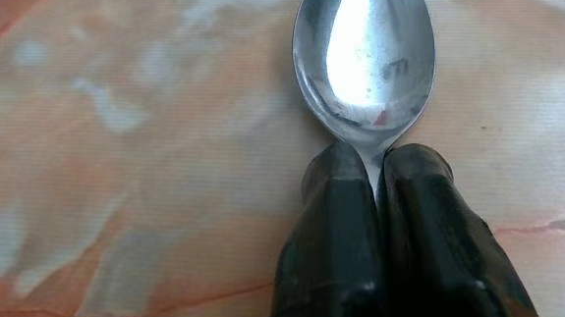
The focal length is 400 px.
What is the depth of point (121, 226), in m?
0.105
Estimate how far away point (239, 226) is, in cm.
10.3
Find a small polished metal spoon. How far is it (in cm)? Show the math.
Location: (364, 38)
Opposite edges: (295, 24), (426, 100)
Apparent span = sqrt((426 - 295)**2 + (100 - 24)**2) = 151 px
Physical span ~ 4.9 cm
Depth = focal length * physical span / apparent span = 400 * 4.9 / 151 = 13.0 cm
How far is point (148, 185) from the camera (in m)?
0.110
